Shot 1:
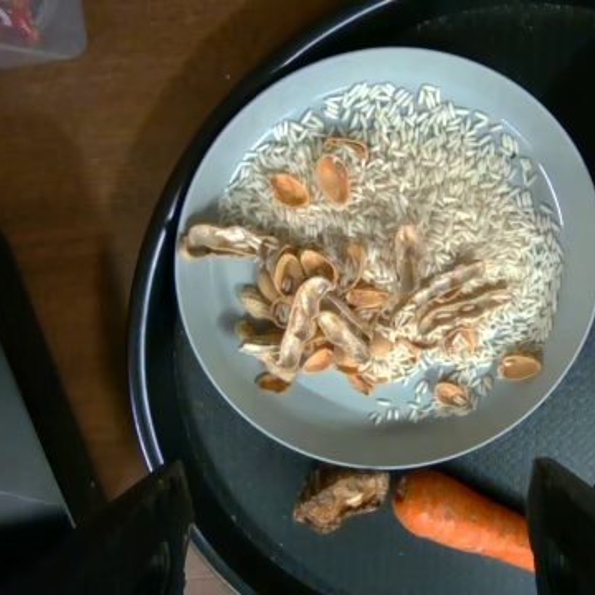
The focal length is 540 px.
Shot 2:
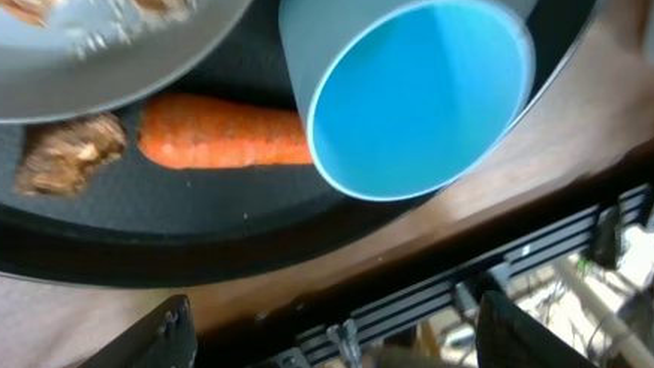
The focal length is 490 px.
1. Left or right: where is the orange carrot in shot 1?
Right.
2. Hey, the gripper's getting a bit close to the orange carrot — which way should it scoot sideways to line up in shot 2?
Left.
